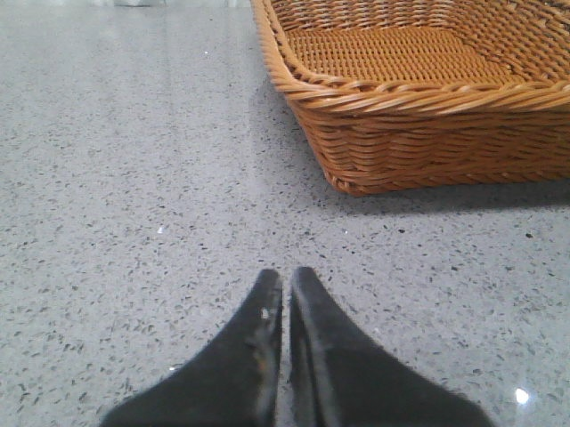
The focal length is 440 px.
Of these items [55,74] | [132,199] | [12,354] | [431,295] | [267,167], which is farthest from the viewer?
[55,74]

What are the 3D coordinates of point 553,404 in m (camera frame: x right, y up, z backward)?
(0.084, -0.065, -0.138)

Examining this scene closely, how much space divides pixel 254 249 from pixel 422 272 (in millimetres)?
73

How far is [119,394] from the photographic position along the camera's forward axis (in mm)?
140

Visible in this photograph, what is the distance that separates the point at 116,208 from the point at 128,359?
0.297ft

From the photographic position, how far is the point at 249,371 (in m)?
0.065

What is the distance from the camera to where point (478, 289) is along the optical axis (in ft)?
0.580

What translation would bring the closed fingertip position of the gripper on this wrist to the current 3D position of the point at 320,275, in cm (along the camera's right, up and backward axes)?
(1.5, 0.0, -6.6)

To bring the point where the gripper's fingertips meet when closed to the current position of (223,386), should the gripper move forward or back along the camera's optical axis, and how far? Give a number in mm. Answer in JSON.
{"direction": "back", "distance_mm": 57}

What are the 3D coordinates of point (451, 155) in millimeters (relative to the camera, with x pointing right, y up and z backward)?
(78, 19, -208)

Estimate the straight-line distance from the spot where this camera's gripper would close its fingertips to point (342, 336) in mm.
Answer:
42

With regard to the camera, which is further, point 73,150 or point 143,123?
point 143,123

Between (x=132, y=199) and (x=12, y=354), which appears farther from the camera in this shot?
(x=132, y=199)

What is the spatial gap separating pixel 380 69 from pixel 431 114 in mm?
203

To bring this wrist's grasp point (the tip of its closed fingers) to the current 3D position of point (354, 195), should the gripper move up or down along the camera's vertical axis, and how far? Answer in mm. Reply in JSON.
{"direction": "up", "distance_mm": 33}

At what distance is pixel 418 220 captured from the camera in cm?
21.3

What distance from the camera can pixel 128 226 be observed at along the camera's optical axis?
208 mm

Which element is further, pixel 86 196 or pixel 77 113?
pixel 77 113

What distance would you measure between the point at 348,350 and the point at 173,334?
103 millimetres

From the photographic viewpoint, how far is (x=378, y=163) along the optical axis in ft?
0.671

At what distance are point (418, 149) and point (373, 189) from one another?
0.110 feet

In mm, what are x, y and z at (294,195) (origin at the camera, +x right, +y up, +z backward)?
(5, 0, -230)

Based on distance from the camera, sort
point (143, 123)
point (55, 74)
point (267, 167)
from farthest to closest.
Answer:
point (55, 74)
point (143, 123)
point (267, 167)

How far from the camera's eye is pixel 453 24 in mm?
442

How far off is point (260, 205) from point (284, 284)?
0.408ft

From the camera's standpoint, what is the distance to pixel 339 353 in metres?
0.071

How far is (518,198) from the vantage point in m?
0.227
